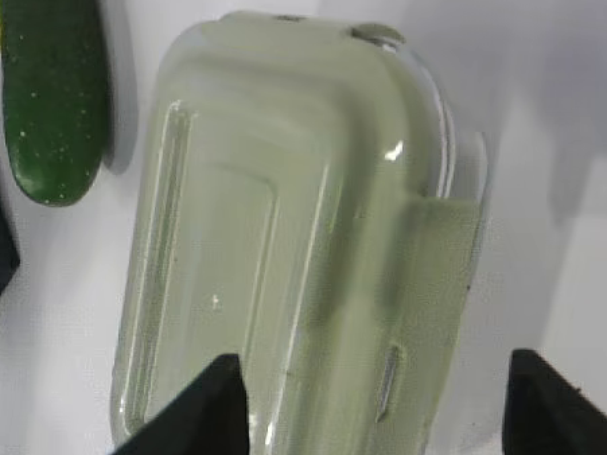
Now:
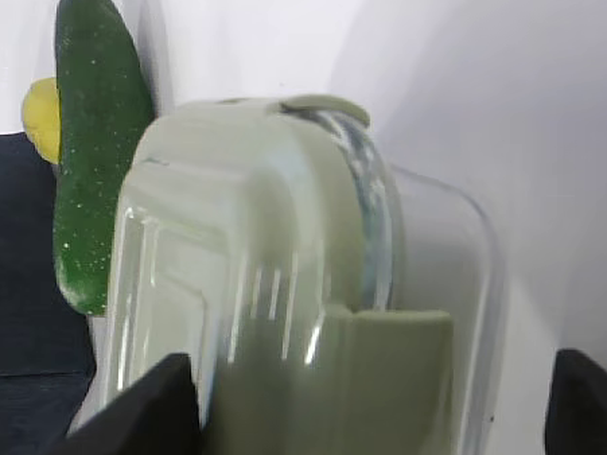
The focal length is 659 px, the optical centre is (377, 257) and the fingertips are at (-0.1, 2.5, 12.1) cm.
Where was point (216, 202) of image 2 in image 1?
[292, 106]
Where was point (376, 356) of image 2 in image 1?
[434, 229]
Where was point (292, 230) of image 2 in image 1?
[376, 134]
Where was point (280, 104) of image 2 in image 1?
[351, 28]
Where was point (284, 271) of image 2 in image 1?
[367, 164]
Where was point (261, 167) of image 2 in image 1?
[345, 82]
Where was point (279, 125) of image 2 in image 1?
[360, 49]
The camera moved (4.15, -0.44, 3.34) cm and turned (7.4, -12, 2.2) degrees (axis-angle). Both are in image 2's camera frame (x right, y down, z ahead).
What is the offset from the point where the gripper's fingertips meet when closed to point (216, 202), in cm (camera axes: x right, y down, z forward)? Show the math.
Same point in image 1: (292, 106)
Lens distortion: small
With the camera's turn undone = (292, 106) rotated by (-7.4, 12, -2.2) degrees = (427, 195)
Disparity in x = 427 - 216 = 211 px
Pixels from centre = 427 - 377 = 50 px
Depth = (focal length * move right - pixels from centre * move ahead) / disparity = (659 * 4.15 - 50 * 3.34) / 211 = (2734.85 - 167) / 211 = 2567.85 / 211 = 12.2 cm
Right of the camera = (x - centre x) * depth / focal length = (216 - 377) * 12.2 / 659 = -3.0 cm
Down from the camera = (y - centre y) * depth / focal length = (202 - 257) * 12.2 / 659 = -1.0 cm
From the fingertips = (right, down, depth) - fingertips = (-3.0, -1.0, 12.2) - (-0.1, 2.5, 12.1) = (-2.9, -3.5, 0.1) cm
Is that point where the fingertips would close? no
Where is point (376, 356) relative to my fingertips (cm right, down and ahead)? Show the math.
Same point in image 1: (434, 229)
Lens distortion: small
With the camera's turn undone = (434, 229) rotated by (-7.4, 12, -2.2) degrees = (579, 310)
Disparity in x = 579 - 376 = 203 px
Pixels from centre = 579 - 377 = 202 px
Depth = (focal length * move right - pixels from centre * move ahead) / disparity = (659 * 4.15 - 202 * 3.34) / 203 = (2734.85 - 674.68) / 203 = 2060.17 / 203 = 10.1 cm
Right of the camera = (x - centre x) * depth / focal length = (376 - 377) * 10.1 / 659 = 0.0 cm
Down from the camera = (y - centre y) * depth / focal length = (356 - 257) * 10.1 / 659 = 1.5 cm
From the fingertips = (right, down, depth) - fingertips = (0.0, 1.5, 10.1) - (-0.1, 2.5, 12.1) = (0.1, -1.0, -2.0) cm
Is that point where the fingertips would close? maybe
